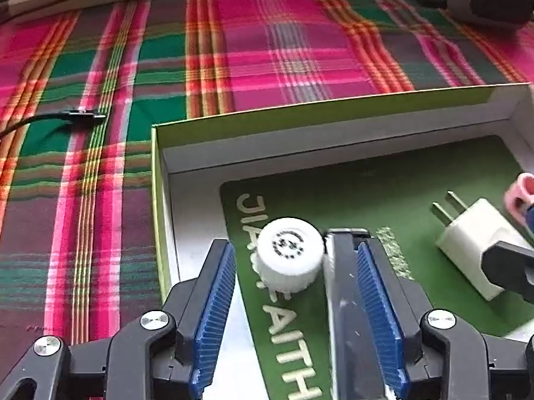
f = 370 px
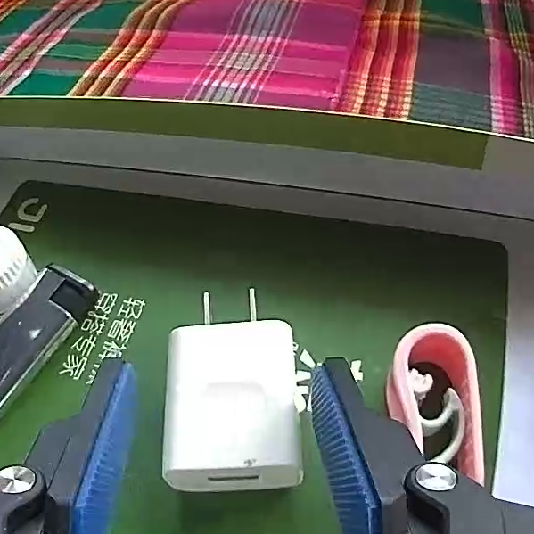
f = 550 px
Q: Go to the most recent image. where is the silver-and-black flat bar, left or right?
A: Left.
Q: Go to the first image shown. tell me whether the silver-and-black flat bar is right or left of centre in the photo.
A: Right.
